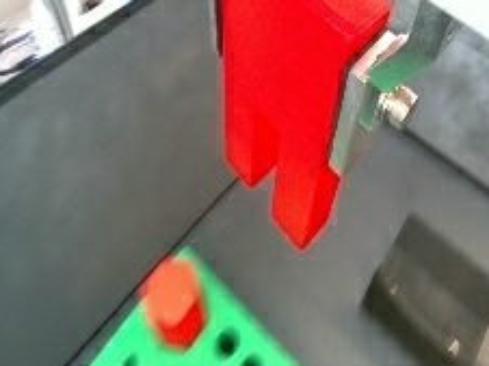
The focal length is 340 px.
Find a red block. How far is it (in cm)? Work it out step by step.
Pixel: (174, 299)
Opposite edges: (146, 308), (201, 299)
Span in pixels = √((201 − 146)² + (308 − 299)²) = 56 px
Real span ≈ 4.9 cm
Distance from the camera = focal length × real span / span in pixels = 340 × 4.9 / 56 = 29.8 cm
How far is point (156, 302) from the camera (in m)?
0.306
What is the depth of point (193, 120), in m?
0.455
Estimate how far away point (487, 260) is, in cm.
43.0
